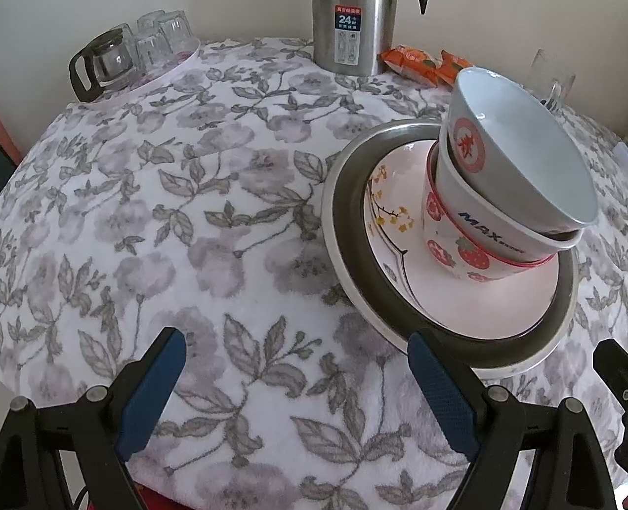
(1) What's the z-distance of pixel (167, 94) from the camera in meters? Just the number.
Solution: 0.396
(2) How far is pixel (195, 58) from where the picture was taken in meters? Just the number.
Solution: 0.454
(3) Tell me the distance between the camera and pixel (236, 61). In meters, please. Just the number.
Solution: 0.438
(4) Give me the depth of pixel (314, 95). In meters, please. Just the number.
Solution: 0.378
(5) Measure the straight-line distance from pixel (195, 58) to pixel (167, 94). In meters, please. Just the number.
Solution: 0.129
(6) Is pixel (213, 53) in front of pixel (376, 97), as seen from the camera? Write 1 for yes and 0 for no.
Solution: 0
